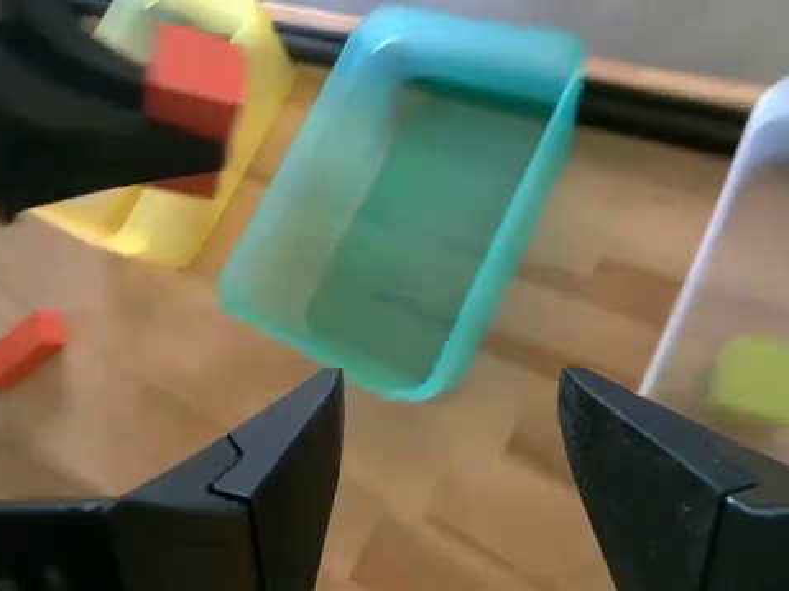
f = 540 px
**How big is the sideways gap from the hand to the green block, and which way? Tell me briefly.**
From here, 5.2 inches to the right.

